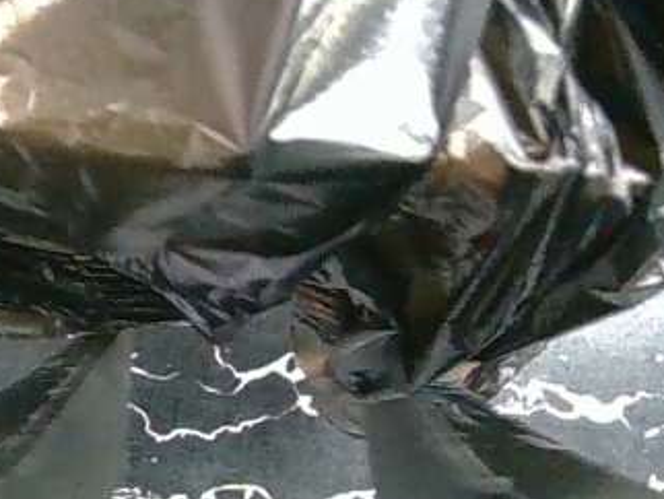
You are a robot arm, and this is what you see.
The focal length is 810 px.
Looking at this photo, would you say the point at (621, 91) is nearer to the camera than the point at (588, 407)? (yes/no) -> yes
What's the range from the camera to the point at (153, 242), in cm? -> Somewhere near 6.8 cm.
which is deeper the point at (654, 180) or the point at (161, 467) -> The point at (161, 467) is further away.
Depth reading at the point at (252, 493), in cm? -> It's about 31.8 cm away.
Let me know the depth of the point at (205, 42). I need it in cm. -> It's about 6.0 cm away.
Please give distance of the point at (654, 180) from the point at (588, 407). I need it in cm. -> Somewhere around 27.7 cm.
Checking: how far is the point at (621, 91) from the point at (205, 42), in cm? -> They're about 4.1 cm apart.
